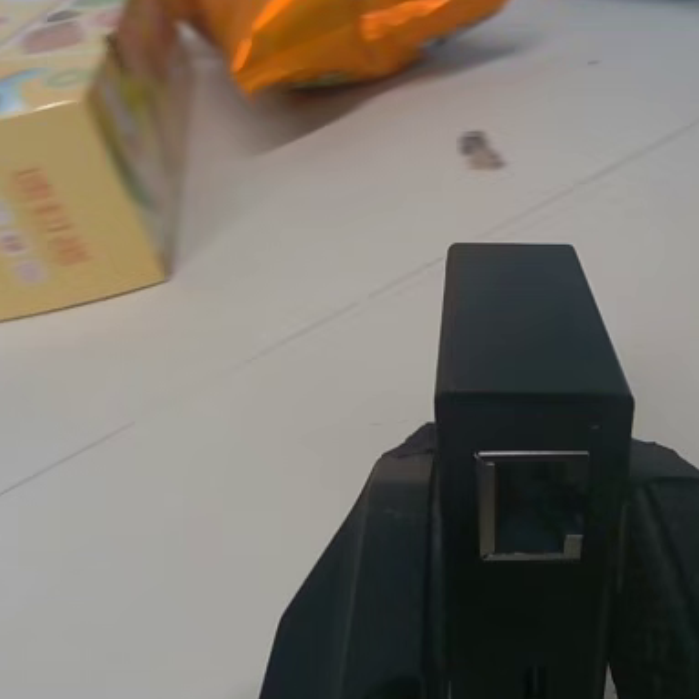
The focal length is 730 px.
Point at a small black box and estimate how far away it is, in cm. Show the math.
Position in the image: (535, 407)
Edges: (440, 503), (621, 503)
Size in the image = 621 - 440 = 181 px
Actual size ≈ 1.8 cm
Depth = focal length · actual size / size in the image = 730 · 1.8 / 181 = 7.3 cm
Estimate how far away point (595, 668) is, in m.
0.080
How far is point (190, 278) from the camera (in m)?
0.230
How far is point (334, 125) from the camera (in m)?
0.304
